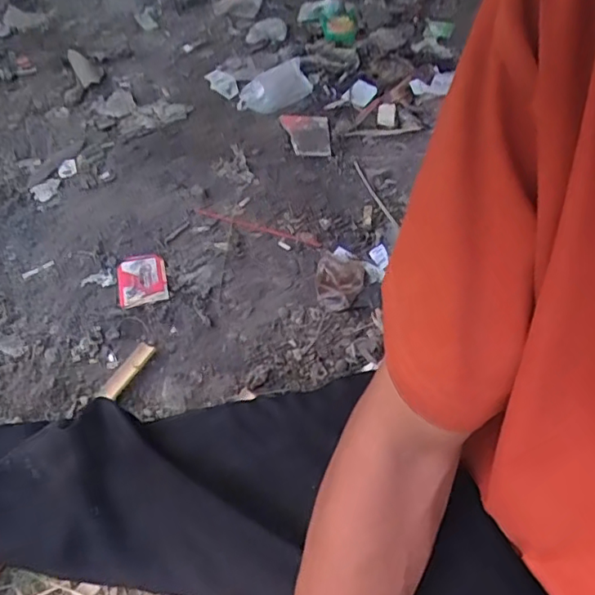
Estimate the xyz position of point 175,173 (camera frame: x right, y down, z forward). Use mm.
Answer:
(-235, -238, 1107)

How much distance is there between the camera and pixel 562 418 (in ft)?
0.858

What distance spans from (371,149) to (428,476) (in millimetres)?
952

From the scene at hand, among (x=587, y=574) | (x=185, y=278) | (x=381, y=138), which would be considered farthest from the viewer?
(x=381, y=138)

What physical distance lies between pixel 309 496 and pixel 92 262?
2.249ft

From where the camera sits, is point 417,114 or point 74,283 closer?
point 74,283

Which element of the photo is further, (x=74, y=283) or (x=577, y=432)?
(x=74, y=283)

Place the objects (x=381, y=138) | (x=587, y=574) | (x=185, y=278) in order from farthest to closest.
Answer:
(x=381, y=138) → (x=185, y=278) → (x=587, y=574)

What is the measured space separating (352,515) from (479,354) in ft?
0.407

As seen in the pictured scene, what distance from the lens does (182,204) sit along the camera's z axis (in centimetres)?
106.6

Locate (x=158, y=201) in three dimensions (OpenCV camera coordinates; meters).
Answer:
(-0.261, -0.180, 1.081)

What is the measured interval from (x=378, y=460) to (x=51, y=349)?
0.678 metres

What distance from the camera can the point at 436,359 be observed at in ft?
0.915

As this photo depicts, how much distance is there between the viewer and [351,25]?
4.750 ft

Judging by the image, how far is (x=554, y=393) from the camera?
255 millimetres

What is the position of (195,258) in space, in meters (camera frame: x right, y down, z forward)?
(-0.173, -0.066, 0.982)

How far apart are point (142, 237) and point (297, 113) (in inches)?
18.25

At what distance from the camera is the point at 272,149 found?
3.809 feet

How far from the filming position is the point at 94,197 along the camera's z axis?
1.080 metres

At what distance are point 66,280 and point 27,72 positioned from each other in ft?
2.471

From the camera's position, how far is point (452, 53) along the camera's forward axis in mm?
1403

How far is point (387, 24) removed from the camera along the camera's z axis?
1.457 m
